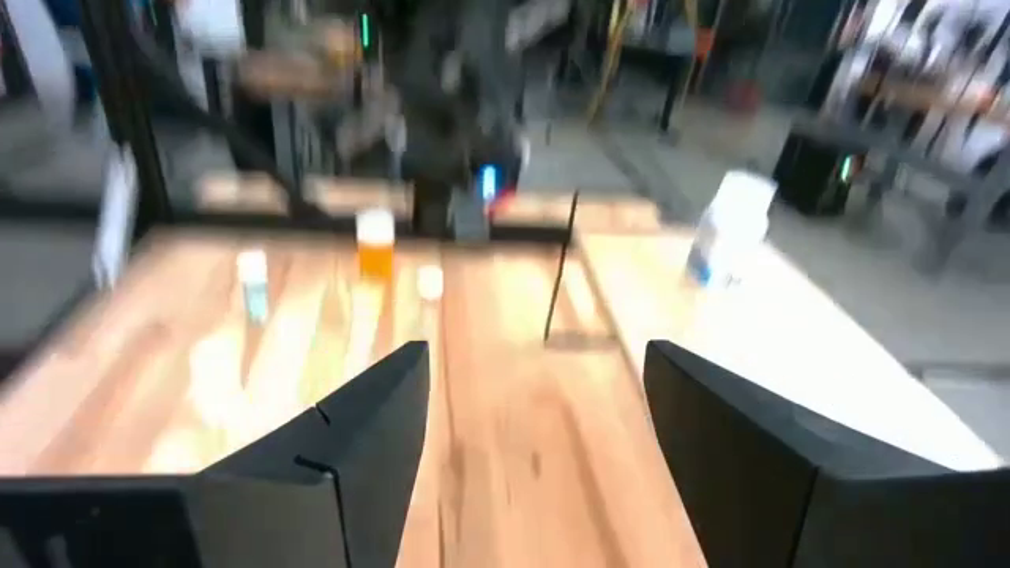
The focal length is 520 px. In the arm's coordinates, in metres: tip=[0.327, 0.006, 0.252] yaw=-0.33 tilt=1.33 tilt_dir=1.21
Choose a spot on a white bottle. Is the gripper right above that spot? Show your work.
White bottle: pixel (731, 234)
Where the gripper would land: below the picture
Offset right in the picture ≈ 0.173 m
Offset up in the picture ≈ 0.259 m
Picture right, in the arm's axes = (cos(yaw), sin(yaw)) = (cos(-0.33), sin(-0.33)) = (0.946, -0.324)
Picture up, in the arm's axes = (-sin(yaw), cos(yaw)) = (0.324, 0.946)
Move = offset right × picture right + offset up × picture up = 0.173 × (0.946, -0.324) + 0.259 × (0.324, 0.946) = (0.248, 0.189) m
New position = tip + move = (0.327, 0.006) + (0.248, 0.189) = (0.575, 0.195) m
Distance to move = √(0.248² + 0.189²) = 0.312 m
Lined up (within 0.02 m)? 0.312 ≥ 0.02, so no
